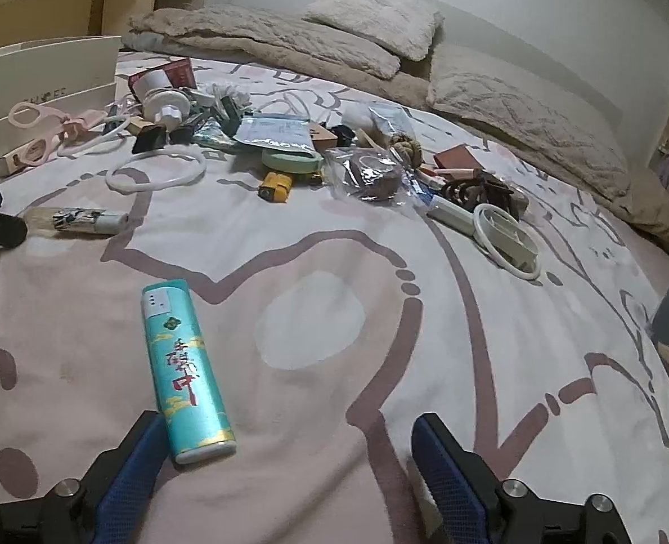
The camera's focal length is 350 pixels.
dist the surface at 388,172 to the surface at 207,473: 25.4 cm
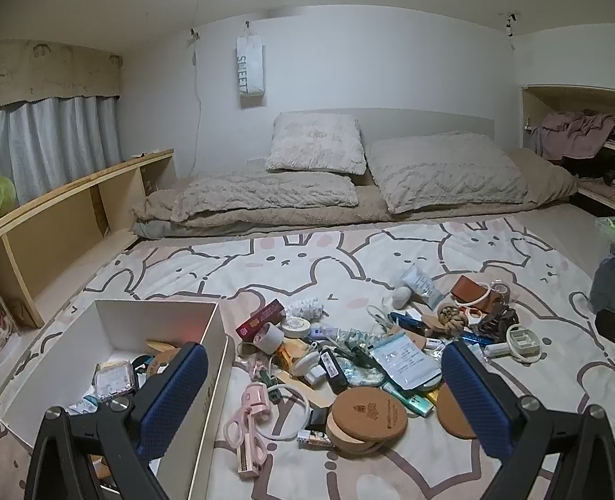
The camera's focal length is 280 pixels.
dist the surface at 347,157 to the surface at 265,222: 41.2 cm
